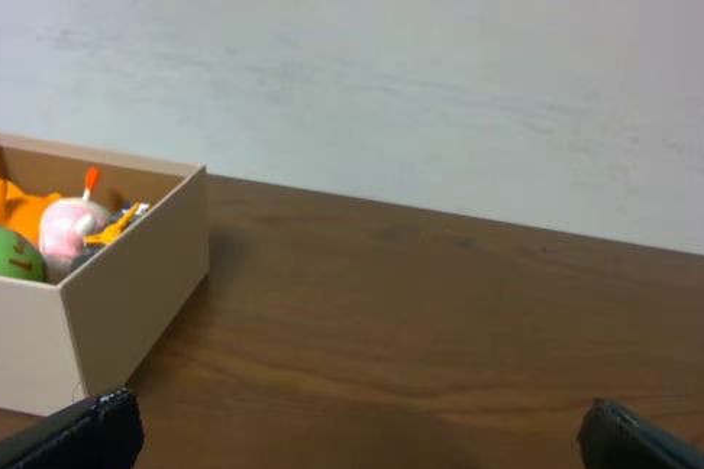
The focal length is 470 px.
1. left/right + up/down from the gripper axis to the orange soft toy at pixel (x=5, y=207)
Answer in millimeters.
272 mm to the left / 42 mm down
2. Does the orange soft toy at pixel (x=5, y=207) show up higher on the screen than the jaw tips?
Yes
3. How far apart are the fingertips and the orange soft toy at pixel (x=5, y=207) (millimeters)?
Roughly 384 mm
